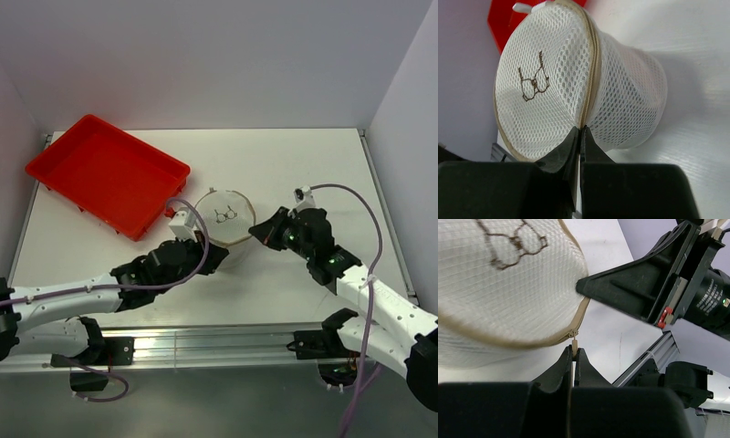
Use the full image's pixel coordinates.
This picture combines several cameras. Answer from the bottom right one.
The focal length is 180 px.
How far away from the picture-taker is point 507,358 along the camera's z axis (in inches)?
10.46

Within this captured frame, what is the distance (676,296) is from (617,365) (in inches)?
11.18

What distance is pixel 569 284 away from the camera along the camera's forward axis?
167mm

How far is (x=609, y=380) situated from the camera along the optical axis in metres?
0.393

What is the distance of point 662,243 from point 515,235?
0.451 ft

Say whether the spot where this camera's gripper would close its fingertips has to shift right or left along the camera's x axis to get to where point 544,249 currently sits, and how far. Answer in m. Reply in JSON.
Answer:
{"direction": "left", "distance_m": 0.026}

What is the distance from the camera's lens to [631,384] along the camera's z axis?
42.3 cm

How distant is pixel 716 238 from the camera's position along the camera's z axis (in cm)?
14.8

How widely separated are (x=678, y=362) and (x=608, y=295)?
273 mm

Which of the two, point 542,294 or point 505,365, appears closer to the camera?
point 542,294

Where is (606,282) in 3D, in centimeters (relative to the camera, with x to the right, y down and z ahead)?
(2.4, -4.8, 18.0)

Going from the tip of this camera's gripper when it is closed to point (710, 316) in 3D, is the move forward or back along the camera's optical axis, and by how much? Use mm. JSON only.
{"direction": "forward", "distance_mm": 33}

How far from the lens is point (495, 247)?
117 millimetres

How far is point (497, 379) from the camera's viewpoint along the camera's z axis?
25.0 centimetres

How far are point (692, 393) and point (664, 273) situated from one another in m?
0.257

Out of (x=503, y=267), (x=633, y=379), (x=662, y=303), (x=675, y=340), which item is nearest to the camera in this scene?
(x=503, y=267)

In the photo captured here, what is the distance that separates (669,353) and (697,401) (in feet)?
0.954

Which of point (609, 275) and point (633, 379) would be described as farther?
point (633, 379)

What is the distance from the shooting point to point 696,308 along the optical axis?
179 mm

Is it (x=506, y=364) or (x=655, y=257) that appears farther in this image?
(x=506, y=364)

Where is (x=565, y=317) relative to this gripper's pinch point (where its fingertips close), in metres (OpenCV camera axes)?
(-0.010, -0.028, 0.004)

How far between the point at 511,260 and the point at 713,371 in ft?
1.296

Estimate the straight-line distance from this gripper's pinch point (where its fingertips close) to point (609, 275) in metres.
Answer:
0.085

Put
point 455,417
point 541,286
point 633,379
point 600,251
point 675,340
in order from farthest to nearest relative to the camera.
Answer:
1. point 675,340
2. point 600,251
3. point 633,379
4. point 541,286
5. point 455,417

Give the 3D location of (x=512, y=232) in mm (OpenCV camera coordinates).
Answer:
(-51, -70, 127)

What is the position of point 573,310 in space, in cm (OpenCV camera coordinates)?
(-0.9, -1.7, 16.1)

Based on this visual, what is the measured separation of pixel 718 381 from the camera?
1.076 ft
